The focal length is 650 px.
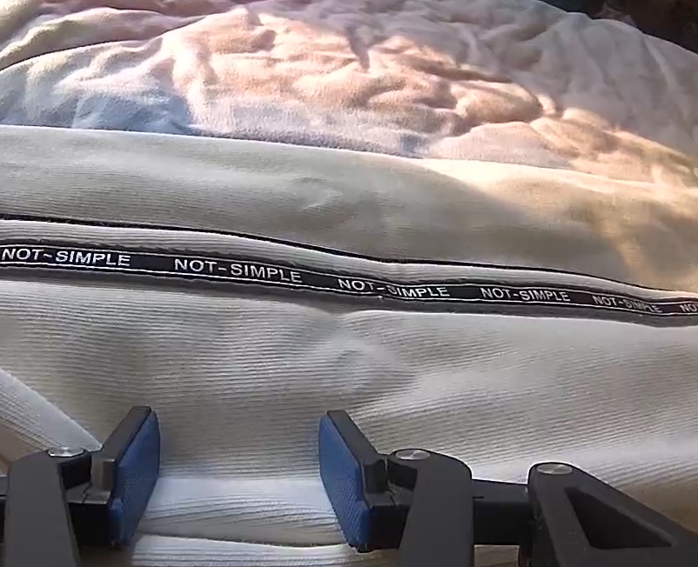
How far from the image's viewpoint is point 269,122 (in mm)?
339

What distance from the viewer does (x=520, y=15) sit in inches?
24.62

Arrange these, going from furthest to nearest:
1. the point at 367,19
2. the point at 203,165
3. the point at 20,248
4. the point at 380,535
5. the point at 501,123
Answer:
the point at 367,19
the point at 501,123
the point at 203,165
the point at 20,248
the point at 380,535

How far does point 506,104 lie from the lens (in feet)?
1.483

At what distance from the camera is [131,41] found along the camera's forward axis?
15.29 inches

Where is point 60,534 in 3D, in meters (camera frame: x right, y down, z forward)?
(-0.037, 0.033, 0.074)

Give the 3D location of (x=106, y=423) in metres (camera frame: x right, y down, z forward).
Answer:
(-0.057, 0.034, 0.143)

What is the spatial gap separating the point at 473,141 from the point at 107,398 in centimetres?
30.0

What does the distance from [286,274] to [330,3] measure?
1.331 ft

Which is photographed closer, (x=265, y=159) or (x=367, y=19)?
(x=265, y=159)

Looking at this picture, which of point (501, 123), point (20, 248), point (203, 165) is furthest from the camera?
point (501, 123)

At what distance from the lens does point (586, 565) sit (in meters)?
0.071

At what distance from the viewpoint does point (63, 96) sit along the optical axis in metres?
0.299

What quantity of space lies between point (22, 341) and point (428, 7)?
532mm

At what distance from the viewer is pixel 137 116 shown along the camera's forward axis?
0.300 m

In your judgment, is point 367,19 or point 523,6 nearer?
point 367,19

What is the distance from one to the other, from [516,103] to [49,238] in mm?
368

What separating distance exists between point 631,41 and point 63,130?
66.8 cm

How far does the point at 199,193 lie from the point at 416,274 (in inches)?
3.31

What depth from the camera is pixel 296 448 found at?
15.1cm

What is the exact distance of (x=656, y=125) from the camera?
0.526m

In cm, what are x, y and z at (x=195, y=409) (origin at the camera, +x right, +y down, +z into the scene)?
(-3.7, 3.1, 15.1)

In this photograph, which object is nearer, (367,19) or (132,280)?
(132,280)
